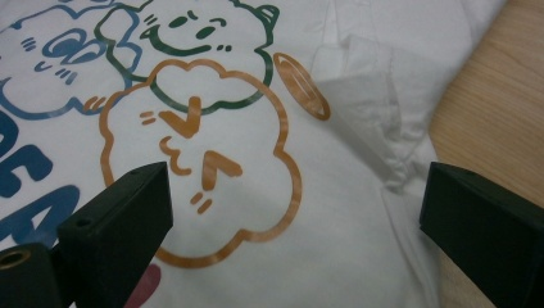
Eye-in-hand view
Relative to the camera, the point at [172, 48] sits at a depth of 6.3 inches.
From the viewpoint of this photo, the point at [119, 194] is 2.7 inches away.
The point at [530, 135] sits 4.8 inches from the camera.
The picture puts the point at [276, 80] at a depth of 5.7 inches.
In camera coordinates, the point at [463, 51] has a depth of 5.7 inches.
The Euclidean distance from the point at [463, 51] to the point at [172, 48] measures 6.3 inches.
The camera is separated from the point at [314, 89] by 5.5 inches.
